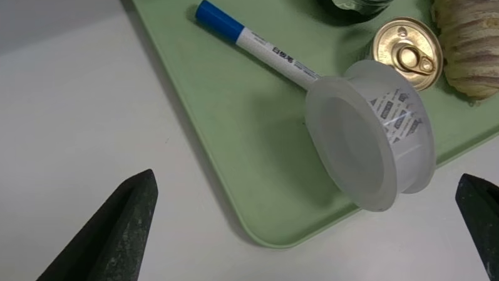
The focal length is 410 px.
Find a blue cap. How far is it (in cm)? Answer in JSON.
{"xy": [210, 15], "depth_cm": 31.6}
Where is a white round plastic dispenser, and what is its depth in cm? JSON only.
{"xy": [368, 125], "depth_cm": 26.3}
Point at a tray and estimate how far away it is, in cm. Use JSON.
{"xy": [243, 103], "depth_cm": 33.2}
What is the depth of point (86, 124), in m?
0.301
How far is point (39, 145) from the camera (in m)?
0.291
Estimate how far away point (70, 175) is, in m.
0.294
